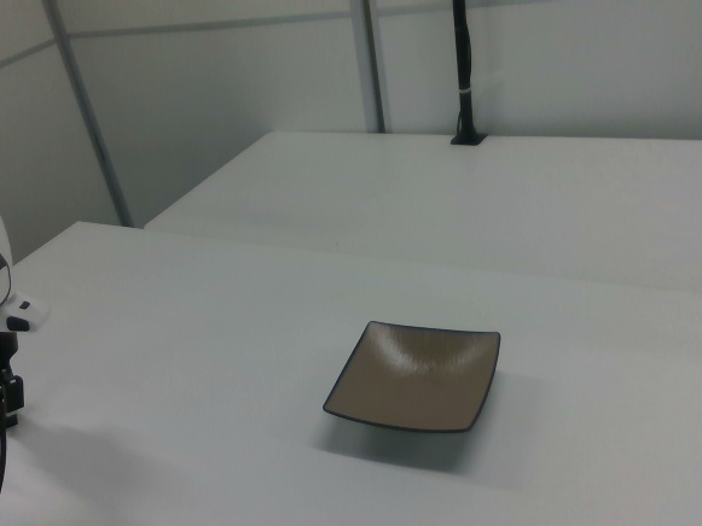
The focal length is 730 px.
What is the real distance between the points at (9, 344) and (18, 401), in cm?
9.2
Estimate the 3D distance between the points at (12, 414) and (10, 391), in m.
0.064
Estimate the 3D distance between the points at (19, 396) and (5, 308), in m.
0.146
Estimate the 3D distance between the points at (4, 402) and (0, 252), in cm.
25.0
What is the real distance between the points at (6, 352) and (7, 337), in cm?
2.6
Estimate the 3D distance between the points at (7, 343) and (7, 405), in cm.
9.7
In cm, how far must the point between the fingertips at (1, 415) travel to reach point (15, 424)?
4.4
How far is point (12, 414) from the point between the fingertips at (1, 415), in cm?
5.1
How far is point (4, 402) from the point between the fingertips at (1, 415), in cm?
6.7
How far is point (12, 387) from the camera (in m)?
1.114
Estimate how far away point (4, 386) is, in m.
1.106
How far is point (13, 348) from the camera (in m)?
1.133
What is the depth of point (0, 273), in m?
1.006
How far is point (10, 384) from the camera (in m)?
1.108
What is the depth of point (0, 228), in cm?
104.9
